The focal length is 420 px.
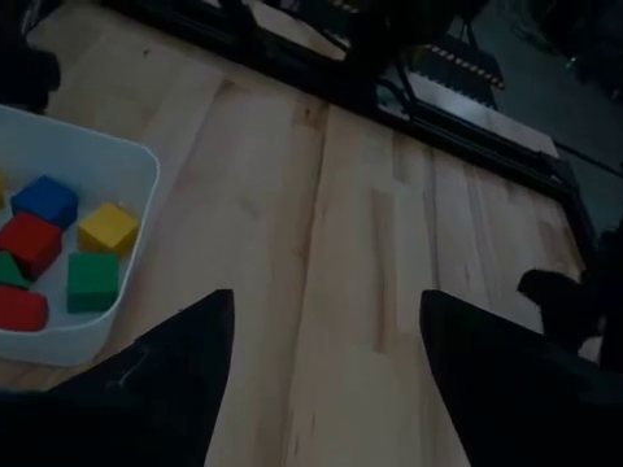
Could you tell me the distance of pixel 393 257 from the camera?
443 mm

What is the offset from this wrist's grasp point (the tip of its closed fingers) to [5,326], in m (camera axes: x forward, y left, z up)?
(0.122, 0.180, -0.034)

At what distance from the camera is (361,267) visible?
0.417 metres

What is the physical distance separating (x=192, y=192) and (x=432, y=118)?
15.13 inches

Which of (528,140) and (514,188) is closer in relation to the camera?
(514,188)

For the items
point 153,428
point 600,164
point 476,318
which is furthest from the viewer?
point 600,164

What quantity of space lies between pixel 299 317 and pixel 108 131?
24.9 centimetres

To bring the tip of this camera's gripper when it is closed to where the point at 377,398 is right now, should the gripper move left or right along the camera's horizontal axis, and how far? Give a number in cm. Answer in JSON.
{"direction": "right", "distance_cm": 4.7}

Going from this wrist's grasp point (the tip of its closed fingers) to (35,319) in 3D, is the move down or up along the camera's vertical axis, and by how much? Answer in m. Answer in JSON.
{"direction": "down", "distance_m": 0.032}

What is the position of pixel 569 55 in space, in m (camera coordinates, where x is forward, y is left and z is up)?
(4.306, -2.554, 1.774)

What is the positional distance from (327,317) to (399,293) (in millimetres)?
88

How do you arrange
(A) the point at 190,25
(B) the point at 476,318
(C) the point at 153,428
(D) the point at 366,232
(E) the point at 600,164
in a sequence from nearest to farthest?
(C) the point at 153,428
(B) the point at 476,318
(D) the point at 366,232
(A) the point at 190,25
(E) the point at 600,164

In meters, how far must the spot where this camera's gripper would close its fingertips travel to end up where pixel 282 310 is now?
0.250

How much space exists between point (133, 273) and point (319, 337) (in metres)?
0.159

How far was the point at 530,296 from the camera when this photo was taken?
1.311 ft

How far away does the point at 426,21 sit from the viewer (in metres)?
0.461

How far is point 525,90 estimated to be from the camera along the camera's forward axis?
335.5 cm

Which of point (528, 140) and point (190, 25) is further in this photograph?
point (528, 140)

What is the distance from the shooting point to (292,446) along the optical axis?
0.962ft

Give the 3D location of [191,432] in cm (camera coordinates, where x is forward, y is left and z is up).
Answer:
(7.5, 2.2, -3.6)

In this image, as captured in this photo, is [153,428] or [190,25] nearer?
[153,428]

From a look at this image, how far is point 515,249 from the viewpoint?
539 mm

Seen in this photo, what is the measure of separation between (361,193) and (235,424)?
0.934 feet

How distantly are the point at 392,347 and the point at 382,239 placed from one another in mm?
120

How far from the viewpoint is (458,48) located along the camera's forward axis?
10.413ft

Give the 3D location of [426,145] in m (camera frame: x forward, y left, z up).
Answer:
(0.597, -0.159, 0.122)

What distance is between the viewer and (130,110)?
16.38 inches
